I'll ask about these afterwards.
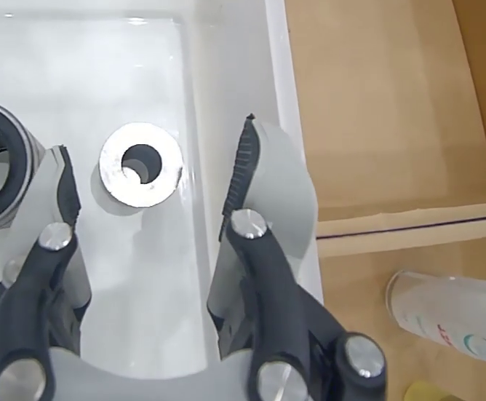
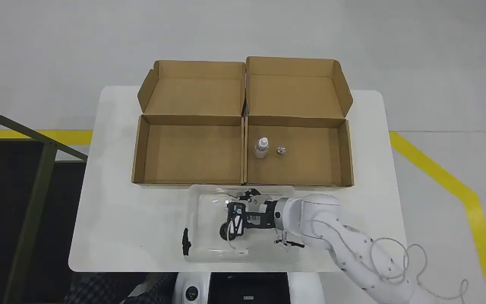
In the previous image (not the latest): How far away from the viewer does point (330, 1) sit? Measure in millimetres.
around 248mm

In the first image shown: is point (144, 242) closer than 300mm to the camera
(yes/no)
yes

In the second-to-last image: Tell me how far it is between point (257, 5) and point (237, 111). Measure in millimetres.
around 48mm

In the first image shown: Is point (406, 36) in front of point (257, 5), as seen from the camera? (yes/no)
no

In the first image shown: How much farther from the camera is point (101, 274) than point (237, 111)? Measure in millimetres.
around 29mm

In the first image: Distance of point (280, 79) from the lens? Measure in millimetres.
around 124mm

